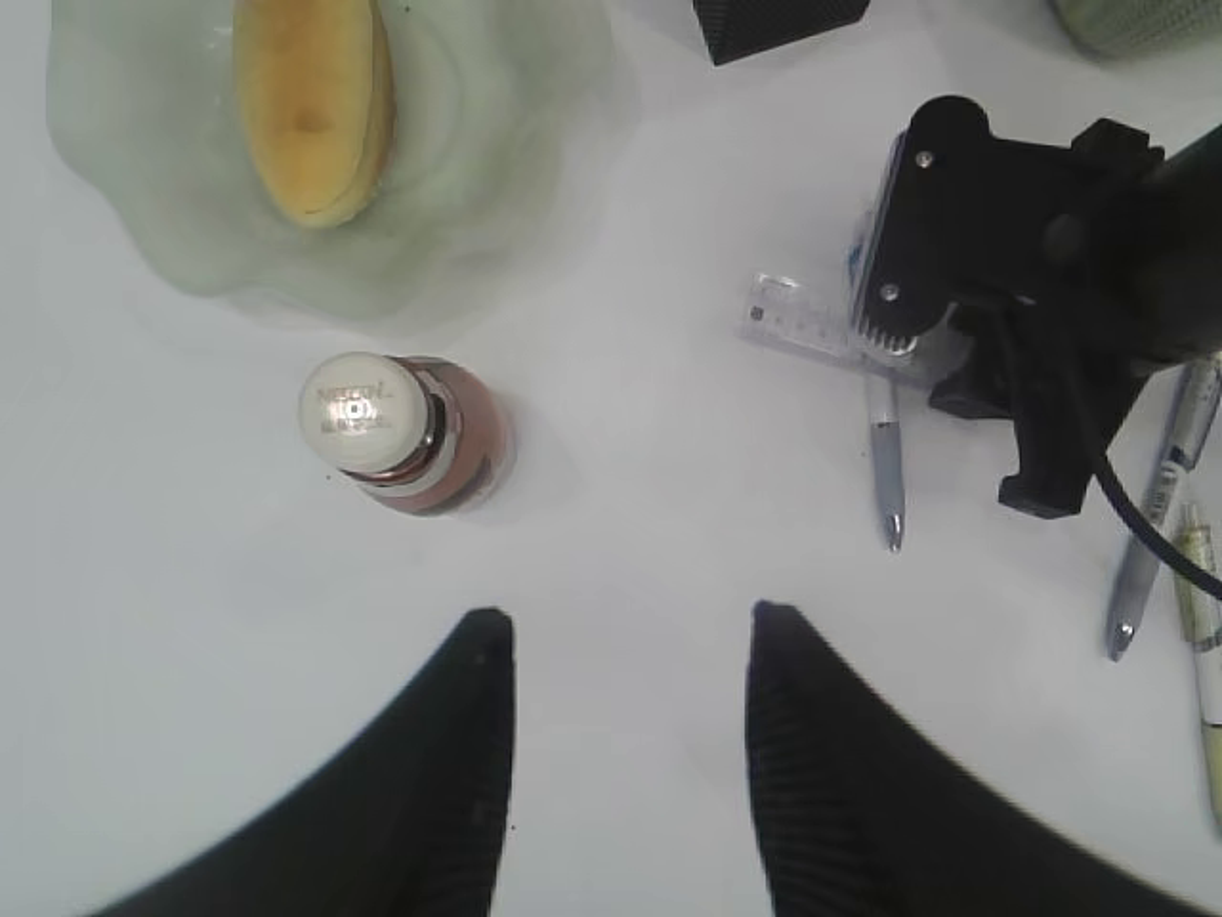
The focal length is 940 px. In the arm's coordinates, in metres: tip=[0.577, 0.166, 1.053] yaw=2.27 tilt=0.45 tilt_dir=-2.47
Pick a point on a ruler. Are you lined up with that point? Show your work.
Ruler: pixel (802, 321)
Going straight down, the gripper lands at: (608, 552)
Offset right in the picture ≈ 0.085 m
Offset up in the picture ≈ 0.103 m
Picture right, in the arm's axes = (cos(yaw), sin(yaw)) = (cos(2.27), sin(2.27)) = (-0.644, 0.765)
Picture up, in the arm's axes = (-sin(yaw), cos(yaw)) = (-0.765, -0.644)
Move = offset right × picture right + offset up × picture up = 0.085 × (-0.644, 0.765) + 0.103 × (-0.765, -0.644) = (-0.134, -0.001) m
Goal = tip + move = (0.577, 0.166) + (-0.134, -0.001) = (0.443, 0.165) m
Distance to move = √((-0.134)² + (-0.001)²) = 0.134 m
Lined up (within 0.02 m)? 0.134 ≥ 0.02, so no
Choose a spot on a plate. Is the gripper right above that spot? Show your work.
Plate: pixel (172, 230)
Going straight down, the gripper lands at: (608, 552)
Offset right in the picture ≈ -0.174 m
Offset up in the picture ≈ 0.127 m
Picture right, in the arm's axes = (cos(yaw), sin(yaw)) = (cos(2.27), sin(2.27)) = (-0.644, 0.765)
Picture up, in the arm's axes = (-sin(yaw), cos(yaw)) = (-0.765, -0.644)
Move = offset right × picture right + offset up × picture up = -0.174 × (-0.644, 0.765) + 0.127 × (-0.765, -0.644) = (0.015, -0.215) m
Goal = tip + move = (0.577, 0.166) + (0.015, -0.215) = (0.592, -0.049) m
Distance to move = √(0.015² + (-0.215)²) = 0.216 m
Lined up (within 0.02 m)? 0.216 ≥ 0.02, so no
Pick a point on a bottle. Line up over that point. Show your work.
Bottle: pixel (413, 438)
Going straight down, the gripper lands at: (608, 552)
Offset right in the picture ≈ -0.055 m
Offset up in the picture ≈ 0.039 m
Picture right, in the arm's axes = (cos(yaw), sin(yaw)) = (cos(2.27), sin(2.27)) = (-0.644, 0.765)
Picture up, in the arm's axes = (-sin(yaw), cos(yaw)) = (-0.765, -0.644)
Move = offset right × picture right + offset up × picture up = -0.055 × (-0.644, 0.765) + 0.039 × (-0.765, -0.644) = (0.006, -0.067) m
Goal = tip + move = (0.577, 0.166) + (0.006, -0.067) = (0.583, 0.099) m
Distance to move = √(0.006² + (-0.067)²) = 0.067 m
Already lined up (within 0.02 m)? 0.067 ≥ 0.02, so no
